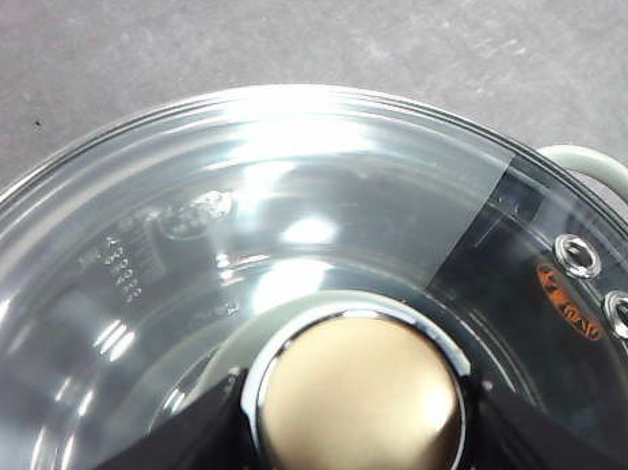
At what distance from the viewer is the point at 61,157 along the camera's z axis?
7.94 inches

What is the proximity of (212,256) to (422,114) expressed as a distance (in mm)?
89

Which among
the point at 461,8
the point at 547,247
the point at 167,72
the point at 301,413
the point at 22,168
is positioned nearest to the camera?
the point at 301,413

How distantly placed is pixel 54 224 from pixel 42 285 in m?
0.02

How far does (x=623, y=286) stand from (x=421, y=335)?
11.6cm

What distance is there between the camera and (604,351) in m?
0.20

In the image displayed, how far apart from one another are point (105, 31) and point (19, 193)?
9.24 inches

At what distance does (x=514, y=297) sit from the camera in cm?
21.8

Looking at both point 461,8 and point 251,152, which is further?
point 461,8

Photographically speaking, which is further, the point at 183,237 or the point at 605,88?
the point at 605,88

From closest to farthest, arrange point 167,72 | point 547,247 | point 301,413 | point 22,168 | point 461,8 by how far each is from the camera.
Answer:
point 301,413
point 547,247
point 22,168
point 167,72
point 461,8

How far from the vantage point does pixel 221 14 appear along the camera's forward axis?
41.4cm

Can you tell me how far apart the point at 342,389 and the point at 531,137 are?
32.8cm

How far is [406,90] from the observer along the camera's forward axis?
0.40 m

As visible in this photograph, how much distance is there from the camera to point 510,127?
39.6 cm

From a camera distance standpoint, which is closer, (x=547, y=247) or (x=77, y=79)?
(x=547, y=247)

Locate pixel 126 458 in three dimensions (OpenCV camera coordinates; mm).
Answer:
(-28, 33, 93)

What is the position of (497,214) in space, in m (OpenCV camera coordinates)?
(0.065, -0.007, 0.214)

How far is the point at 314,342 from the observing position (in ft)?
0.38

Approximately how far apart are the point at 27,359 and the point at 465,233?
0.15 metres

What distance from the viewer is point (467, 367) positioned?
0.394 ft

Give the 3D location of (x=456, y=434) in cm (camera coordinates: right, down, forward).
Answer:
(2.6, 3.7, 11.0)

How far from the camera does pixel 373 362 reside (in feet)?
0.37
